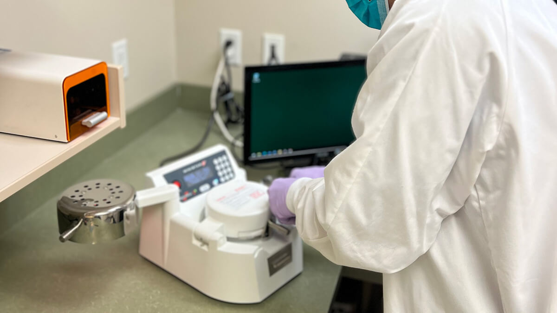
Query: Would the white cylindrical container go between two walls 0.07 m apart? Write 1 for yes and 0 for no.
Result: 0
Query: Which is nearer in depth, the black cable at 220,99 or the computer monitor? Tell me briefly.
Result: The computer monitor, I think.
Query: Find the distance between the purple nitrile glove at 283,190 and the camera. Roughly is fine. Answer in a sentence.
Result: I'd say 1.6 m.
